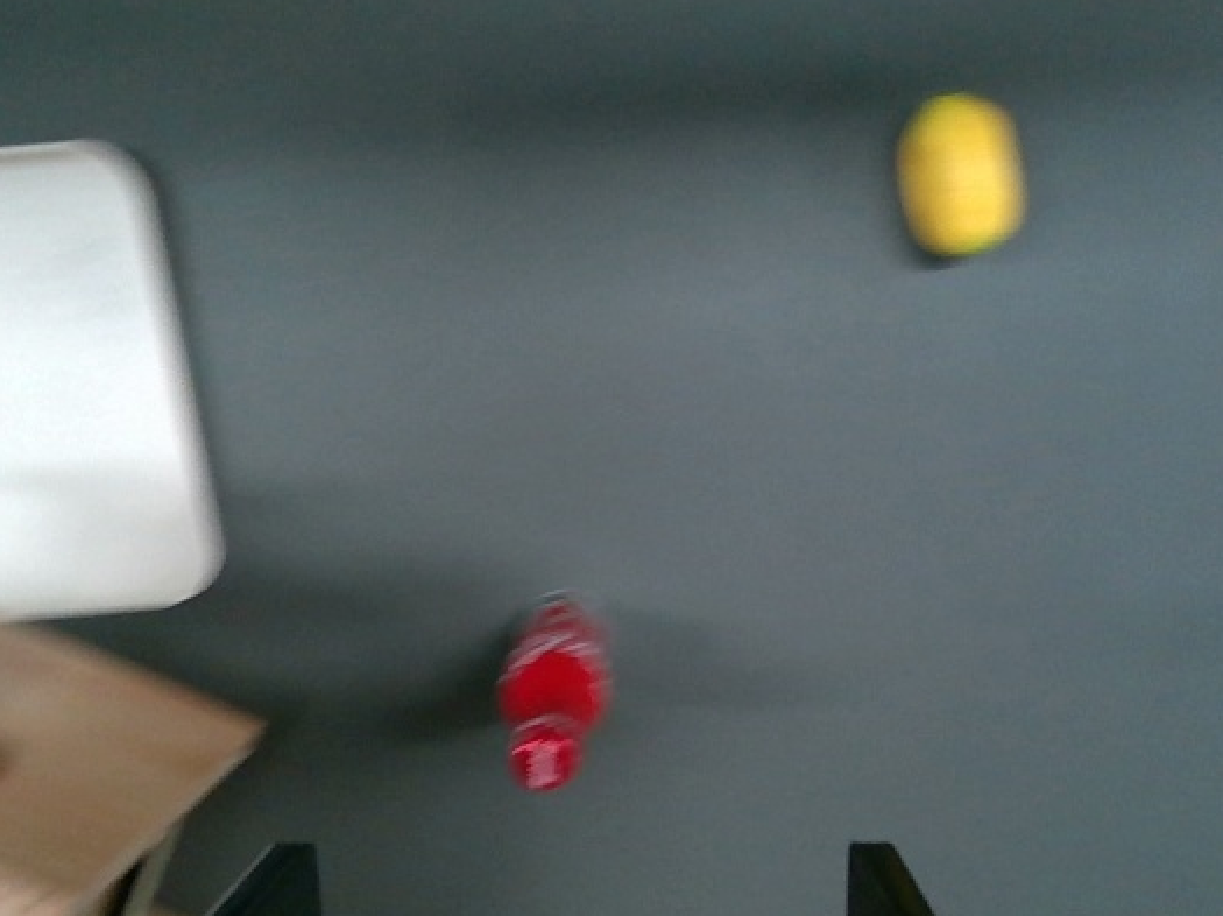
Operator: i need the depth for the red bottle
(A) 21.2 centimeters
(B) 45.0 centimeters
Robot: (B) 45.0 centimeters
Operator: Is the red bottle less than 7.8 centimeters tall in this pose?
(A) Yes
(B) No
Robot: (B) No
